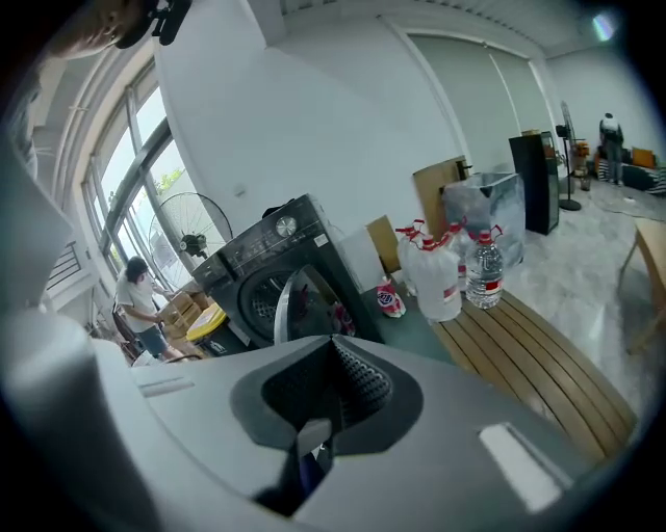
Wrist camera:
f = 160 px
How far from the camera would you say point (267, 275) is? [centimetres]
About 56.3 cm
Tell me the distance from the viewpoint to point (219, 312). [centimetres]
About 87.6 cm
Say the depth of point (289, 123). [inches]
About 37.6 in
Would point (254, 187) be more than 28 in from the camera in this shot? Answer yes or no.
Yes
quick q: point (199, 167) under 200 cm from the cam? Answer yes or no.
Yes
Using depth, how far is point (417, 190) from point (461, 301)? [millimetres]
About 930 mm
